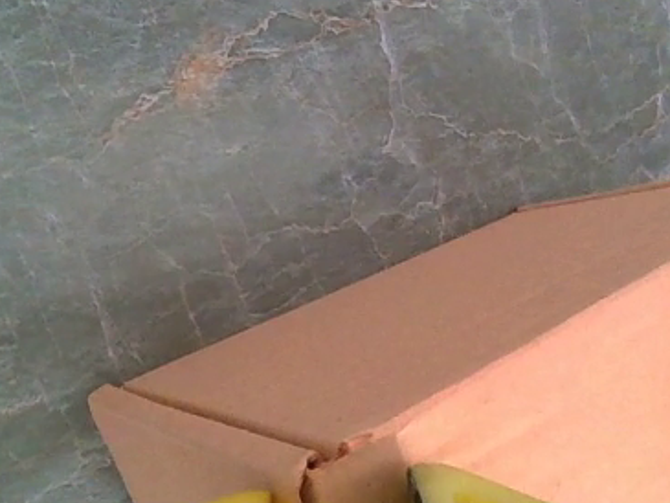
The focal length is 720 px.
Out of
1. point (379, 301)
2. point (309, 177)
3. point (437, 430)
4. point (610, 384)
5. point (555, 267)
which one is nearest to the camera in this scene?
point (437, 430)

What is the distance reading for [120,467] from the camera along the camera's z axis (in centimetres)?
16.3

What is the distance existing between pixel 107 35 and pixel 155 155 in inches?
1.19

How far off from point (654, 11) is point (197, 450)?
26.2cm

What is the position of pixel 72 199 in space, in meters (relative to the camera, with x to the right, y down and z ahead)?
(-0.061, -0.012, 0.166)

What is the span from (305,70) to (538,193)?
0.099 m

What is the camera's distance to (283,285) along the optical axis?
0.197 meters

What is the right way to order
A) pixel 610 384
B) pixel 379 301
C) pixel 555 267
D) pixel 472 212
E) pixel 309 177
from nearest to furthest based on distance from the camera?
1. pixel 610 384
2. pixel 555 267
3. pixel 379 301
4. pixel 309 177
5. pixel 472 212

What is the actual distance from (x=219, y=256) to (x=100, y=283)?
31 millimetres

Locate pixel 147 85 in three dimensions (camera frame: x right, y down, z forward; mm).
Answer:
(-46, -41, 176)

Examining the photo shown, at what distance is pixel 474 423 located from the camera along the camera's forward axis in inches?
4.01

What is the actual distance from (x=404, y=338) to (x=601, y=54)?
0.184 meters

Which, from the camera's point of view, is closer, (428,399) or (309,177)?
(428,399)

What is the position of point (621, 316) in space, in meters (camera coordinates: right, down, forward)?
(0.048, 0.011, 0.121)

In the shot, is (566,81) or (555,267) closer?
(555,267)

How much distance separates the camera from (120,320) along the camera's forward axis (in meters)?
0.173

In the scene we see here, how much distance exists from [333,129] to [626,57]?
14.1cm

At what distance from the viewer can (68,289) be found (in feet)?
0.545

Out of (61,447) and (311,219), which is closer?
(61,447)

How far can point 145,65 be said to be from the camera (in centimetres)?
17.5

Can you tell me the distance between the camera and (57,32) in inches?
6.45

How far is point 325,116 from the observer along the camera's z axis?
0.204 m

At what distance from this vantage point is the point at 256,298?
0.631 feet
